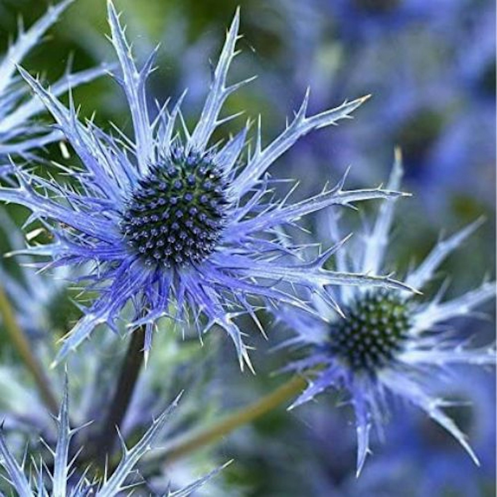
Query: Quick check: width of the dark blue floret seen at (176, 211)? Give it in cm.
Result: 1.8 cm
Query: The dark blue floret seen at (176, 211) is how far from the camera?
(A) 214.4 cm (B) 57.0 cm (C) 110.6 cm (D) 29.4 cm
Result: D
